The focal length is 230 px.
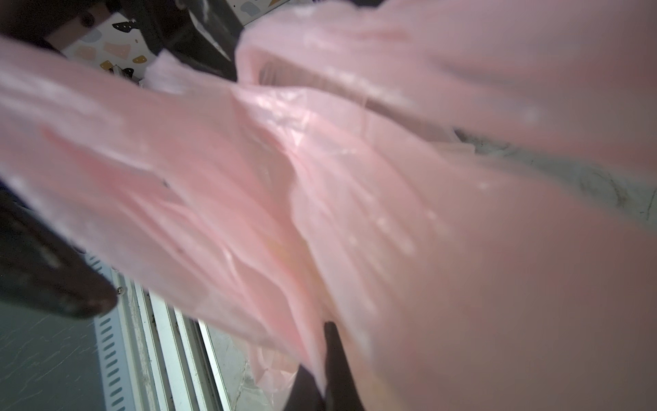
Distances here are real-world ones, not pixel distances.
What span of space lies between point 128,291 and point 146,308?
0.130 feet

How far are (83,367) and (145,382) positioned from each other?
0.328 ft

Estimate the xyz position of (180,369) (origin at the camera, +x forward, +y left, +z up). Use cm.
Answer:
(30.3, 18.9, -20.4)

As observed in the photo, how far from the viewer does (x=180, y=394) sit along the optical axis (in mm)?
294

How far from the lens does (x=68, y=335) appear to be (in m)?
0.334

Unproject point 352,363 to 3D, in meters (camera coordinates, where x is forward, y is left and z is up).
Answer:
(0.208, -0.027, -0.135)

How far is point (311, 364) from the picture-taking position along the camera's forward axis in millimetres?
71

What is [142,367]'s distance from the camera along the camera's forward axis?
30.9cm

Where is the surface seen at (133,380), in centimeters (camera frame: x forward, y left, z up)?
(30.4, 25.2, -21.8)

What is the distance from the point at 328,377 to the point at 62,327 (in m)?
0.490

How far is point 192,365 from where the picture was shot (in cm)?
30.3

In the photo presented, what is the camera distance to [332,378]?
6.6cm

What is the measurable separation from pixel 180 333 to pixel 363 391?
261mm

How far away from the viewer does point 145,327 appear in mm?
325

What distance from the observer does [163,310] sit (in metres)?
0.330

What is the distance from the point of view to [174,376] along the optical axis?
30.2 centimetres

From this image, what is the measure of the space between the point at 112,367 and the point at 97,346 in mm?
38
